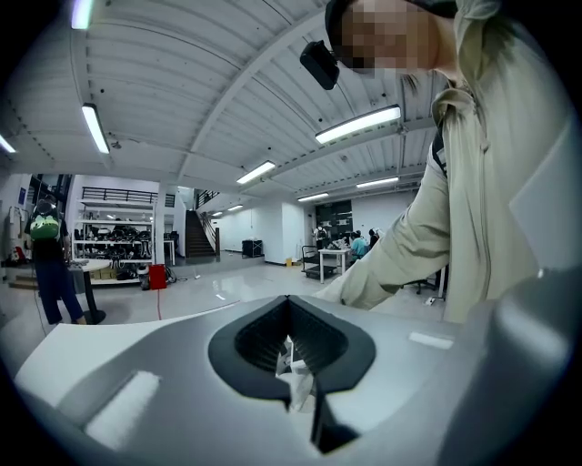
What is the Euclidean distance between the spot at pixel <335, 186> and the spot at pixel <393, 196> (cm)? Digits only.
203.6

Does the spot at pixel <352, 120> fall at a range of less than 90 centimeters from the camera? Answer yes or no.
no

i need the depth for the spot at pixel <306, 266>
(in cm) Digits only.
388.9

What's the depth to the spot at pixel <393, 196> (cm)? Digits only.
386.9

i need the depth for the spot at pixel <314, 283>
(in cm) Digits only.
291.9

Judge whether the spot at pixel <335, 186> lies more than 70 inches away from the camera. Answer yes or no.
yes

